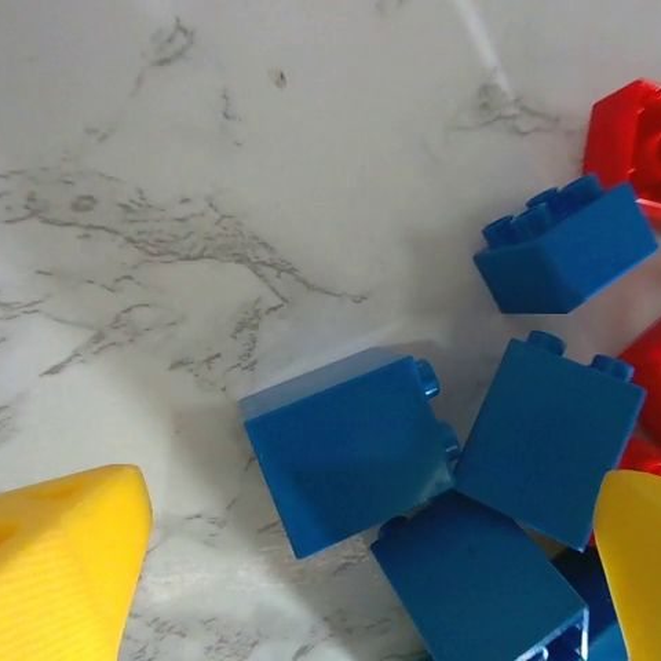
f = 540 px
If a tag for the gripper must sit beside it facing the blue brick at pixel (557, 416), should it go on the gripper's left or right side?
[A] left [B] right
[B]
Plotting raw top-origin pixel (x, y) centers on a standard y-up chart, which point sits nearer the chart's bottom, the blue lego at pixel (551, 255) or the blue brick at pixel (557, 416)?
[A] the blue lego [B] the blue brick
[A]
